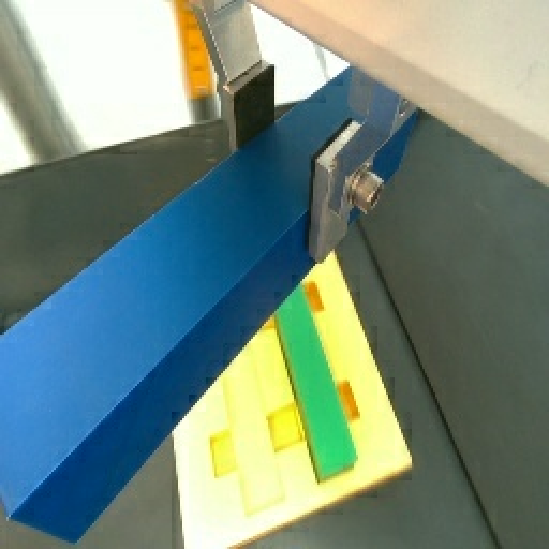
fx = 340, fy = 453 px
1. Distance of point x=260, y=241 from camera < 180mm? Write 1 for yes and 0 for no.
1
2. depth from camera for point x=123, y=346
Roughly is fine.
101mm
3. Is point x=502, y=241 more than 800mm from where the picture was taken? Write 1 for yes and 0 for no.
0
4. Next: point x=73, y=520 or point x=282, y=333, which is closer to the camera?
Point x=73, y=520
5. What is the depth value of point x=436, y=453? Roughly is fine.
389mm
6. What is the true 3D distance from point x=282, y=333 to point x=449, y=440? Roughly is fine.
225mm
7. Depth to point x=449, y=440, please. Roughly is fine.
395mm
